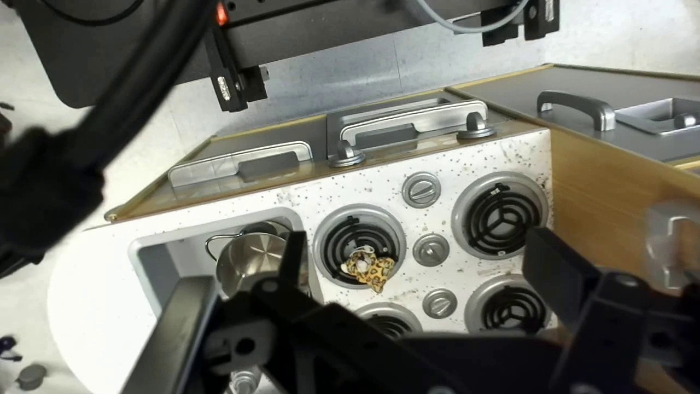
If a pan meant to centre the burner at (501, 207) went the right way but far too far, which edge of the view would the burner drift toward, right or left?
left
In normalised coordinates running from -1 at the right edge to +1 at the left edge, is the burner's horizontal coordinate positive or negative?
negative
